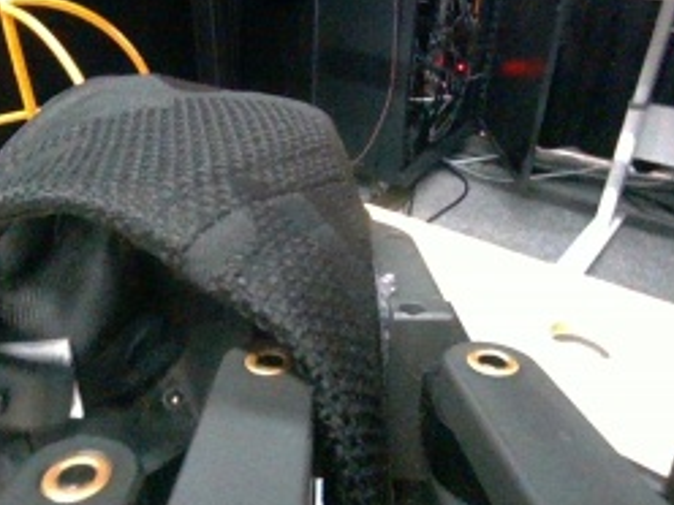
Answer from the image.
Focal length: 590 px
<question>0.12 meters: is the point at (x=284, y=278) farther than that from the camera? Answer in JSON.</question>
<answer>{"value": false}</answer>
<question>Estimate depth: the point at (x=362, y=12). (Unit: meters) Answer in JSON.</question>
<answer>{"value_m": 1.52}</answer>
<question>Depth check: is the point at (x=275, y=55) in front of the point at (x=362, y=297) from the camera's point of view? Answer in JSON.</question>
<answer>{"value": false}</answer>
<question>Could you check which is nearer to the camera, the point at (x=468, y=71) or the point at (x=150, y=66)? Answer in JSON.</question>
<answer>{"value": "point at (x=150, y=66)"}</answer>
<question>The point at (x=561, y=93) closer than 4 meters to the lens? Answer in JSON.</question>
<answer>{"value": true}</answer>
